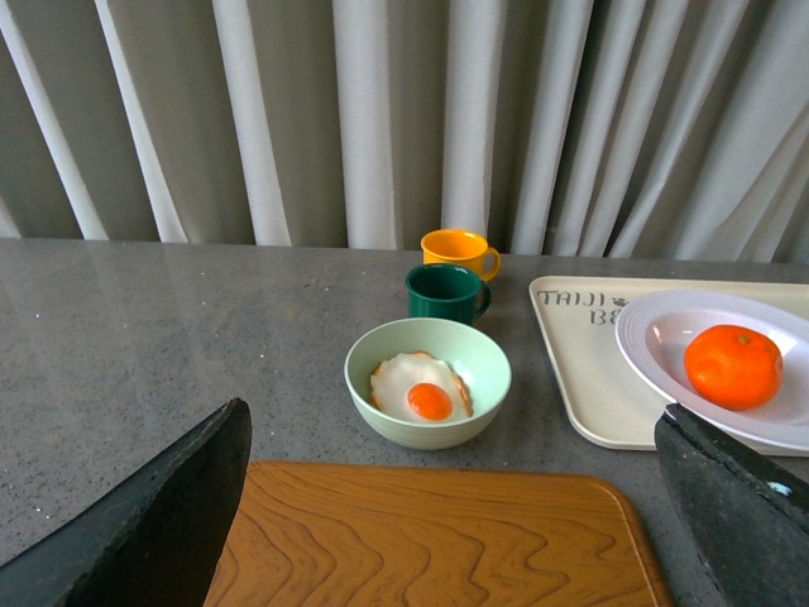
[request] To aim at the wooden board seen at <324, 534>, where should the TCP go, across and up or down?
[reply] 5.9 centimetres to the left and 21.0 centimetres down
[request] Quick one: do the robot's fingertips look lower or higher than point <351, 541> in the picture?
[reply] higher
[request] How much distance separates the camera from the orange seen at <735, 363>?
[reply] 40.4 centimetres
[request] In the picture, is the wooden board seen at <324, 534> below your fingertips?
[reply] yes
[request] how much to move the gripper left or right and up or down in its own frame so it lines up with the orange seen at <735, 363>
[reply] 25.9 centimetres to the right and 17.0 centimetres down
